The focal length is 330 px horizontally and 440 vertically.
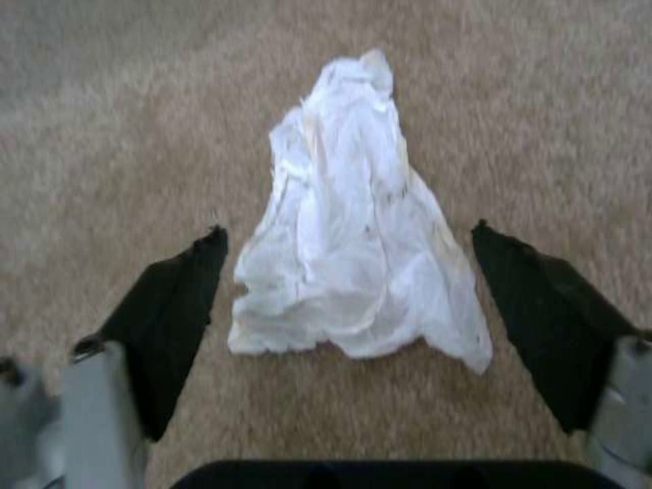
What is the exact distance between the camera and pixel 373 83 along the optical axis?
6.11 inches

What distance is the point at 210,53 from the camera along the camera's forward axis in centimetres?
18.5

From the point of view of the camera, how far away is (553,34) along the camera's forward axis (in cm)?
14.4

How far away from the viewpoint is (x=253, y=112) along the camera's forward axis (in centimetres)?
16.5

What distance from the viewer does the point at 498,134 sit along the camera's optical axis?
0.135m

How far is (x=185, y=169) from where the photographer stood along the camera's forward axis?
16.1cm

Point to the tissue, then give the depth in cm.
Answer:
(353, 231), 13.2 cm

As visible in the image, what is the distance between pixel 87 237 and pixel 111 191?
0.020 meters

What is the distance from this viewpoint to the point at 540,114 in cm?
13.3

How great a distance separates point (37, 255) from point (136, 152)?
2.30 inches

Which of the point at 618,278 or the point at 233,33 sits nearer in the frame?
the point at 618,278

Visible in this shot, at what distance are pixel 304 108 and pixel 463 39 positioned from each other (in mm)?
78

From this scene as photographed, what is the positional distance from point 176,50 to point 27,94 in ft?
0.317

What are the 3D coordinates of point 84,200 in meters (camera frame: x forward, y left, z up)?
(0.165, 0.121, 0.016)

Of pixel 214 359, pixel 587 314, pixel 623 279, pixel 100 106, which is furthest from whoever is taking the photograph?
pixel 100 106

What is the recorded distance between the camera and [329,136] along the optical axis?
0.147 meters

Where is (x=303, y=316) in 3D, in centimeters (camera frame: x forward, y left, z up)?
(12.9, 0.9, -2.1)

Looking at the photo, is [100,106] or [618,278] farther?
[100,106]
